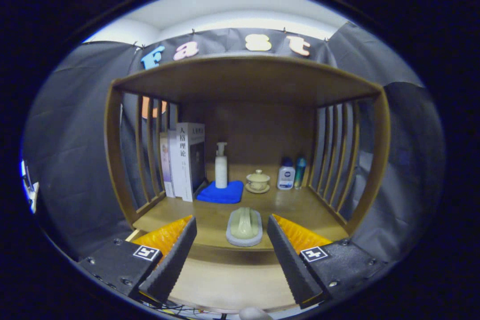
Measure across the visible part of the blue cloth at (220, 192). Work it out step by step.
Real size: about 14.0 cm
Endpoints: (200, 192), (242, 192)
Apparent size = 242 - 200 = 42 px
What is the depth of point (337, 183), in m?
0.329
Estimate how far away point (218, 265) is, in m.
0.287
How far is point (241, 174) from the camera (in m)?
0.563
